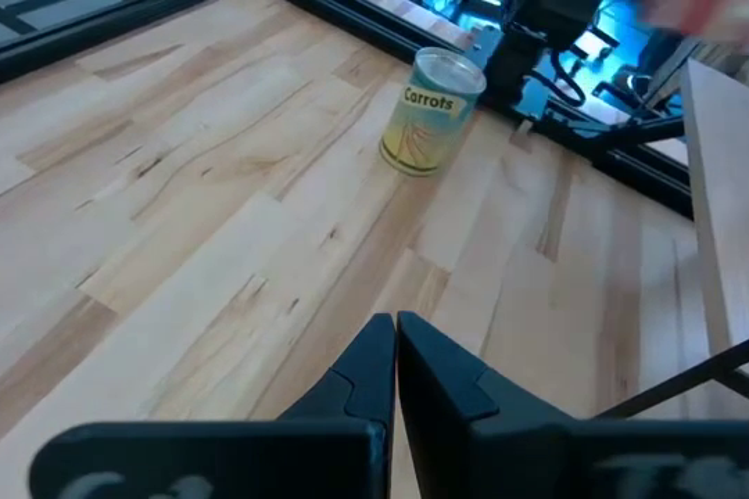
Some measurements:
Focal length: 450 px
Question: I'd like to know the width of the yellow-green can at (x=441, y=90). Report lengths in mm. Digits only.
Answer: 64

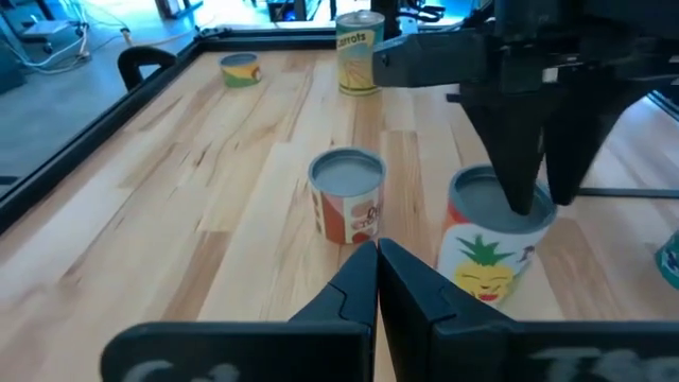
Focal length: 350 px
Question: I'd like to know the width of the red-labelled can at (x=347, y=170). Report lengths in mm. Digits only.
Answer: 56

